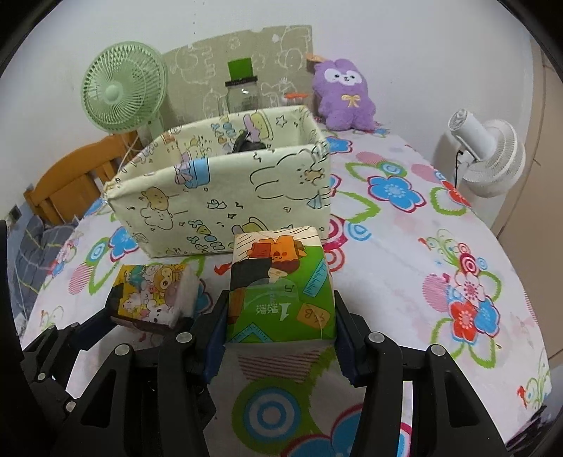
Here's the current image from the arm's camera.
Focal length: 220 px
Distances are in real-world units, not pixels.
1. Give an estimate of the distance between the spot at (x=207, y=123) and the spot at (x=364, y=251). Use a full sentence.
The distance from the spot at (x=207, y=123) to the spot at (x=364, y=251) is 23.9 cm.
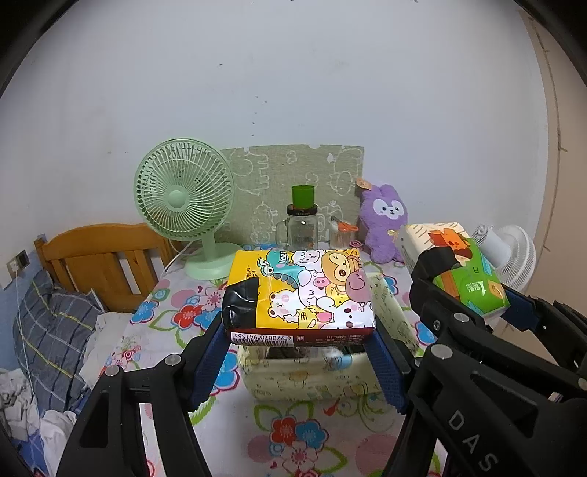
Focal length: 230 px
2. Give an estimate of the distance between the spot at (x=158, y=248) and the spot at (x=280, y=307). Use a full sentence.
The distance from the spot at (x=158, y=248) to the spot at (x=280, y=307) is 66.3 cm.
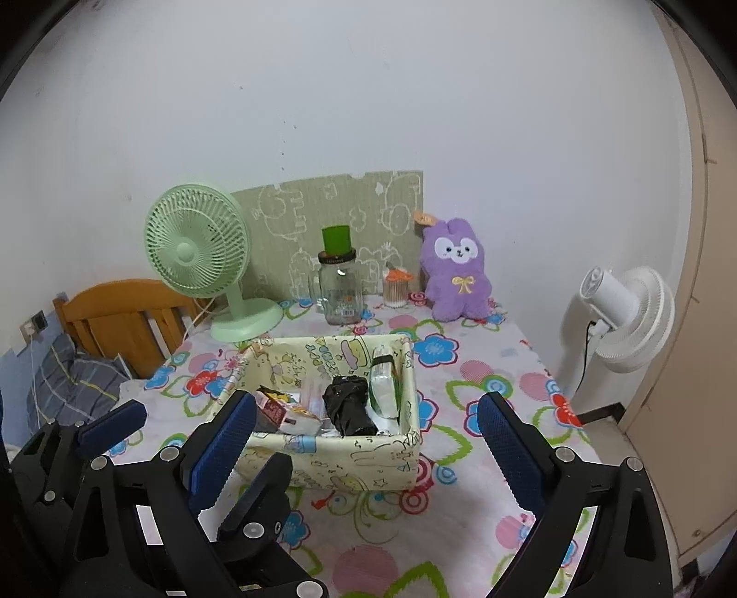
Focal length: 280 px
3. Give an estimate of the distance between the spot at (x=382, y=222) and the spot at (x=423, y=169). Use a full sentence.
The distance from the spot at (x=382, y=222) to the spot at (x=423, y=169) is 14.8 cm.
